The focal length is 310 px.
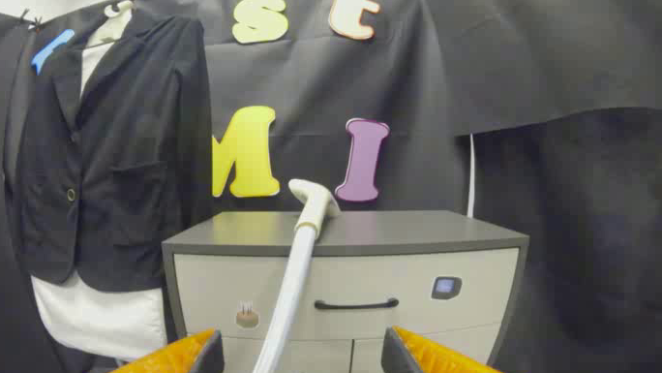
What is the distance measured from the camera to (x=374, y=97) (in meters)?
1.00

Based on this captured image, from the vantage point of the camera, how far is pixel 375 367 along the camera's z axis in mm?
397

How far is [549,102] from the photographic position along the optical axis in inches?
22.55

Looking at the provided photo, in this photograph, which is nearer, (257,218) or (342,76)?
(257,218)

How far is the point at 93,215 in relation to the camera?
41.8 centimetres

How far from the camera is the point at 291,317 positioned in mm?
294

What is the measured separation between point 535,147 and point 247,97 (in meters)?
0.87

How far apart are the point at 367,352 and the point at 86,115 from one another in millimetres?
665

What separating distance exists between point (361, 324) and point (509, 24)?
0.90 metres

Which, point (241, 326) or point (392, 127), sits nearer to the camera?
point (241, 326)

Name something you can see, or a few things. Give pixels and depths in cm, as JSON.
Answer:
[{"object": "grey cabinet", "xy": [347, 314], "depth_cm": 38.9}, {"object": "dark jacket", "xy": [115, 149], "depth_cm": 43.5}]

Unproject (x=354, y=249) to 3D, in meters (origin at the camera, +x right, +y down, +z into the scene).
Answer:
(0.030, 0.089, 0.381)

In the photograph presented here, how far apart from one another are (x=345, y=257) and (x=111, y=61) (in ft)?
1.89

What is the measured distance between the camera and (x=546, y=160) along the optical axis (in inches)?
26.27

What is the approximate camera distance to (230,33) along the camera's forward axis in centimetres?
91.0

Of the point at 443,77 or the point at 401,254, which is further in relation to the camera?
the point at 443,77

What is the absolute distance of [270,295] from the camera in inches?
14.92

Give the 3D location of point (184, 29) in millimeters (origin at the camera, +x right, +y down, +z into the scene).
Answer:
(-277, -364, 488)
